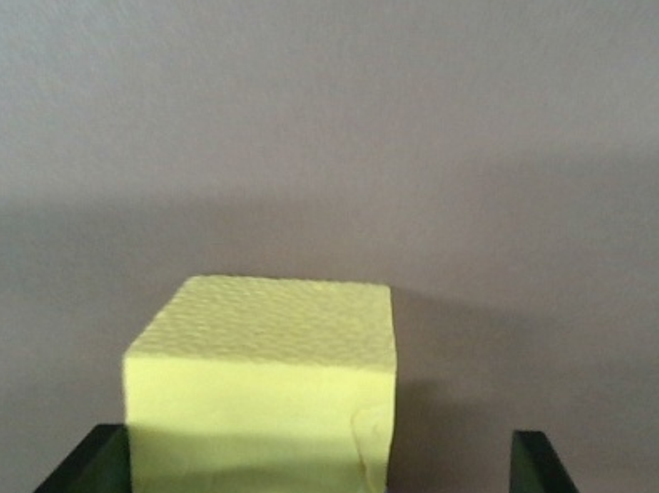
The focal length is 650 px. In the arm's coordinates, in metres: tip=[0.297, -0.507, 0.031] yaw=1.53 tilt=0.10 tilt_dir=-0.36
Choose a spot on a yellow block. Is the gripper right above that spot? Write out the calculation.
Yellow block: pixel (264, 453)
Going straight down, the gripper lands at: (321, 462)
Offset right in the image ~ -0.010 m
Offset up in the image ~ 0.015 m
Image right, in the arm's axes = (cos(yaw), sin(yaw)) = (cos(1.53), sin(1.53)) = (0.041, 0.999)
Image up, in the arm's axes = (-sin(yaw), cos(yaw)) = (-0.999, 0.041)
Move = offset right * image right + offset up * image up = -0.010 * (0.041, 0.999) + 0.015 * (-0.999, 0.041) = (-0.015, -0.009) m
New position = tip + move = (0.297, -0.507) + (-0.015, -0.009) = (0.282, -0.516) m
Length of the move = sqrt((-0.015)**2 + (-0.009)**2) = 0.017 m
Lined up (within 0.02 m)? 0.017 < 0.02, so yes
